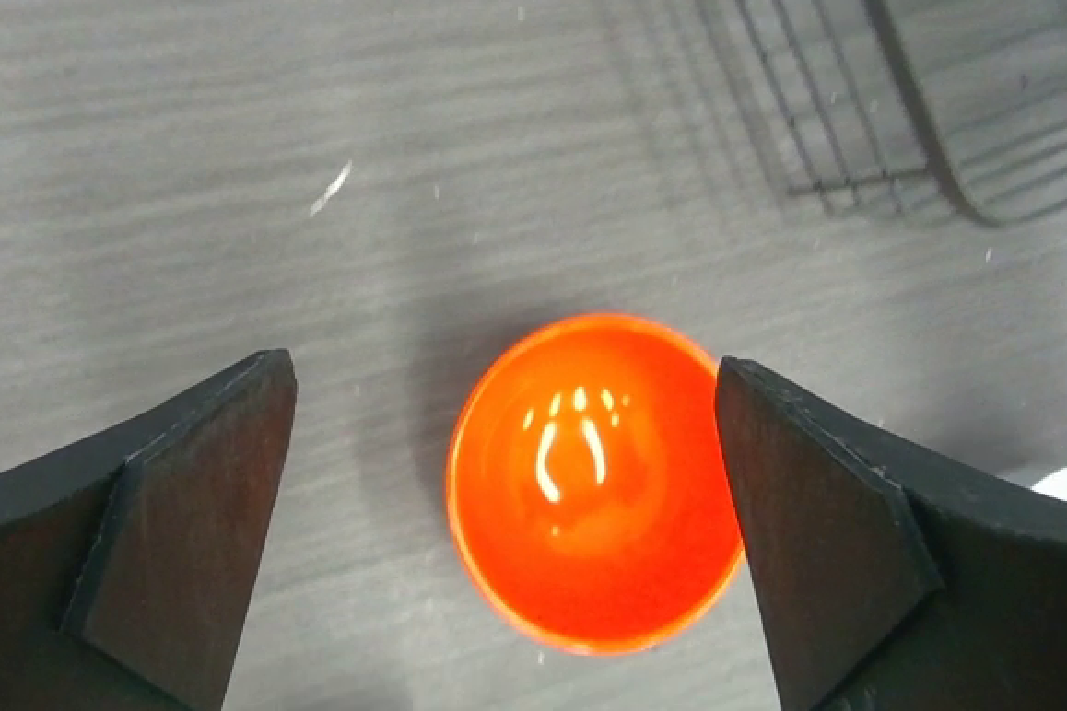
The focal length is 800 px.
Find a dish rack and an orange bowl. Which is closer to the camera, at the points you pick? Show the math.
Dish rack: at (979, 74), depth: about 39.4 cm
Orange bowl: at (588, 500), depth: about 29.7 cm
Compare the depths: 29.7 < 39.4
Closer to the camera: orange bowl
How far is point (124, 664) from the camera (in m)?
0.08
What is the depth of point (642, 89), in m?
0.35
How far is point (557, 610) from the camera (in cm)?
26.7
